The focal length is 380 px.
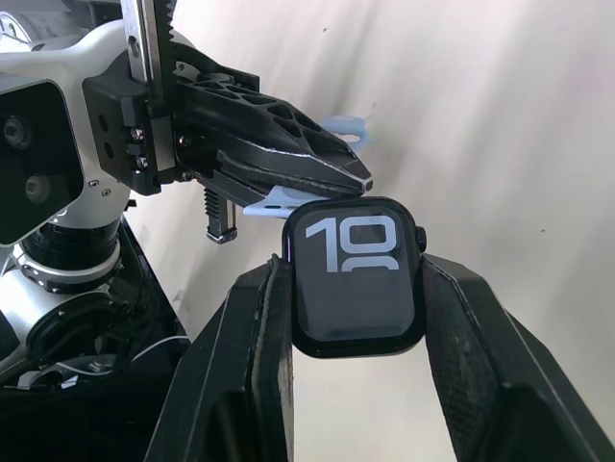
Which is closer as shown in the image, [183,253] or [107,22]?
[107,22]

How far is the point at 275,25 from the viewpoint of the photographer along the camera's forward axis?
333 millimetres

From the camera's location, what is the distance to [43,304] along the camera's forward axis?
27.0 cm

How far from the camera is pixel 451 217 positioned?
0.565ft

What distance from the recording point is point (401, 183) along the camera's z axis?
19.7cm

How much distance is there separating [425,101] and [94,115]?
15.1 cm

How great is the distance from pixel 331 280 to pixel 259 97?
6.5 cm

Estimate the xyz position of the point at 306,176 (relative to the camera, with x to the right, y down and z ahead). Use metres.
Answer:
(0.000, -0.016, 0.112)

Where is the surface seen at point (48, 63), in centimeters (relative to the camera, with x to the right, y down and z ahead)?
(-9.1, -5.9, 13.2)

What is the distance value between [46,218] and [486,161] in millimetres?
171

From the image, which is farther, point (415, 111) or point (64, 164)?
point (415, 111)

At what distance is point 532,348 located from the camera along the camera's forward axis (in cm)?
6.1

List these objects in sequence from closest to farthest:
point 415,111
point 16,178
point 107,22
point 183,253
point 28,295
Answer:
1. point 16,178
2. point 107,22
3. point 415,111
4. point 28,295
5. point 183,253

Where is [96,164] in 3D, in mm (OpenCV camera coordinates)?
(-82, -26, 146)

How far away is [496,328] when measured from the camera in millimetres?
64

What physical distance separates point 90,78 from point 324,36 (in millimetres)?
189

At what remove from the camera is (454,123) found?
0.179 meters

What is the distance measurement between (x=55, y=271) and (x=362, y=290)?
0.823 ft

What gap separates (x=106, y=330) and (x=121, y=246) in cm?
7.1

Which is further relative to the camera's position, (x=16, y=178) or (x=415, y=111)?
(x=415, y=111)

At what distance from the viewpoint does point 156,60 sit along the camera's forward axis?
12.0 cm

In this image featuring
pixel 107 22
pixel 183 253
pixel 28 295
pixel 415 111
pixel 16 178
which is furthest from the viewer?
pixel 183 253

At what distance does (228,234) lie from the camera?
181mm
